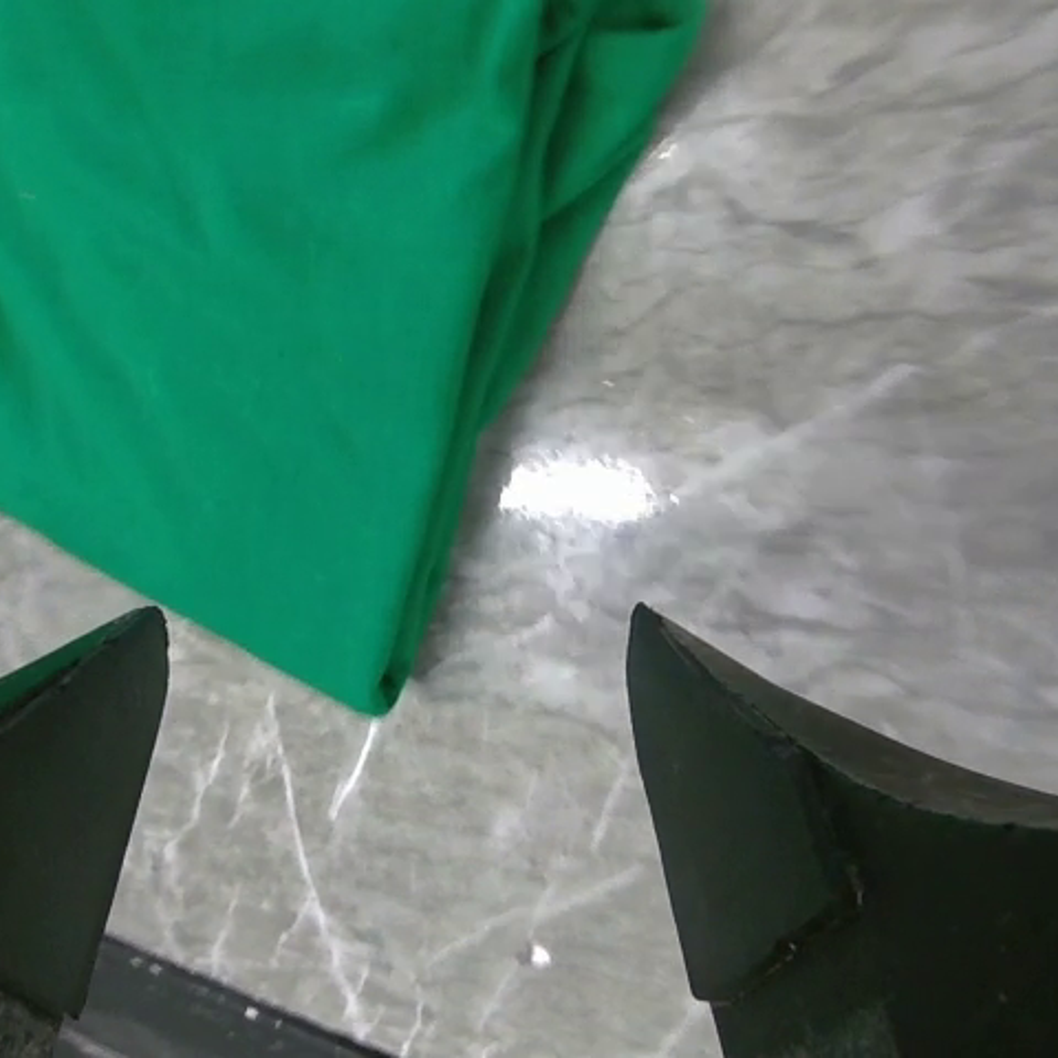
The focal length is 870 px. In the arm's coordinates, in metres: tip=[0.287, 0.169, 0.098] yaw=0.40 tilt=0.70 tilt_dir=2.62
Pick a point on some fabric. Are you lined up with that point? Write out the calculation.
Fabric: pixel (197, 276)
Going straight down, the gripper lands at: (564, 492)
Gap right in the picture ~ -0.089 m
Gap up in the picture ~ 0.054 m
Picture right, in the arm's axes = (cos(yaw), sin(yaw)) = (cos(0.40), sin(0.40)) = (0.921, 0.389)
Picture up, in the arm's axes = (-sin(yaw), cos(yaw)) = (-0.389, 0.921)
Move = gap right * picture right + gap up * picture up = -0.089 * (0.921, 0.389) + 0.054 * (-0.389, 0.921) = (-0.103, 0.015) m
New position = tip + move = (0.287, 0.169) + (-0.103, 0.015) = (0.184, 0.184) m
Distance to move = sqrt((-0.103)**2 + 0.015**2) = 0.104 m
Lined up (within 0.02 m)? 0.104 >= 0.02, so no
